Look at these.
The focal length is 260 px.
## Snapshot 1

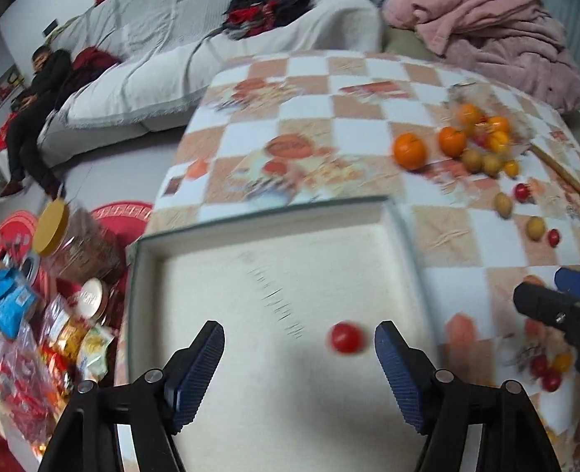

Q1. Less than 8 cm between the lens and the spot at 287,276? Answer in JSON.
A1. {"estimate": false}

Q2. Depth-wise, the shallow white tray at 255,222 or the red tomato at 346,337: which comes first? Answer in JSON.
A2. {"estimate": "red tomato"}

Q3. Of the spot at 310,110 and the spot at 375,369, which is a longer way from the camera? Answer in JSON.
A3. {"estimate": "spot at 310,110"}

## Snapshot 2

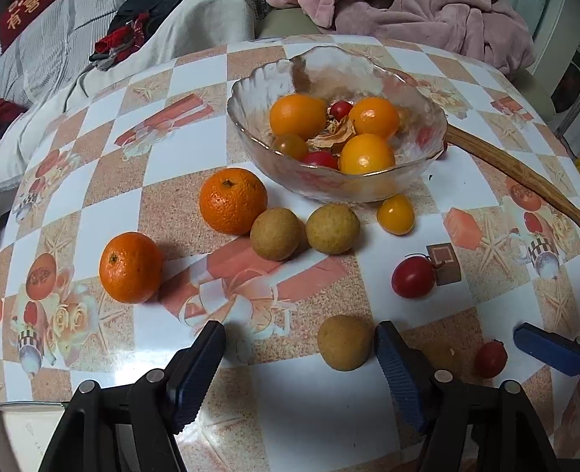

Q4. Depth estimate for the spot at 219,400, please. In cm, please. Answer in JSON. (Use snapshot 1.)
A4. {"estimate_cm": 15.1}

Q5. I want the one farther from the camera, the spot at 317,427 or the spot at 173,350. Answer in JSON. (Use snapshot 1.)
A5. {"estimate": "spot at 173,350"}

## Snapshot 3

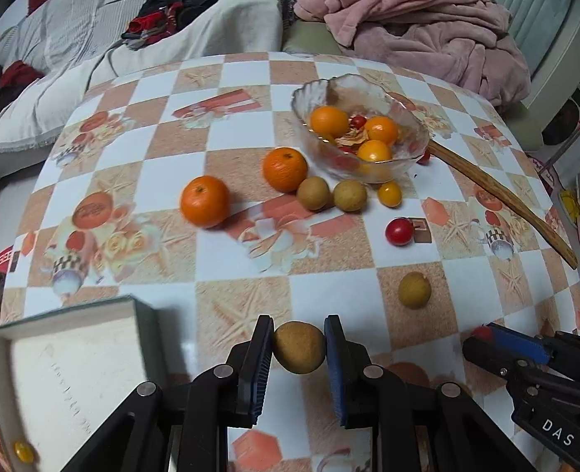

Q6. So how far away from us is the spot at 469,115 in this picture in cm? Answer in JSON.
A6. {"estimate_cm": 32.3}

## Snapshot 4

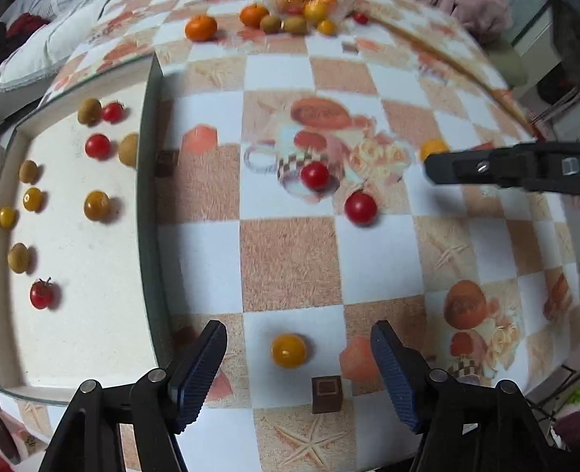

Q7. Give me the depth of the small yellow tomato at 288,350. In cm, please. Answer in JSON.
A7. {"estimate_cm": 13.9}

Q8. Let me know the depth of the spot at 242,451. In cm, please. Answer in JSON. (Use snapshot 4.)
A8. {"estimate_cm": 12.2}

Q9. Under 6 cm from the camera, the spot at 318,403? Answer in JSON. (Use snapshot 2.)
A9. {"estimate": false}

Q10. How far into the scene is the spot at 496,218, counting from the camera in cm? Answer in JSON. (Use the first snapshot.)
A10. {"estimate_cm": 20.2}

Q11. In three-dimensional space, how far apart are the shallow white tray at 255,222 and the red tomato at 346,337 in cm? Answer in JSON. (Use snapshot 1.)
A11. {"estimate_cm": 10.7}

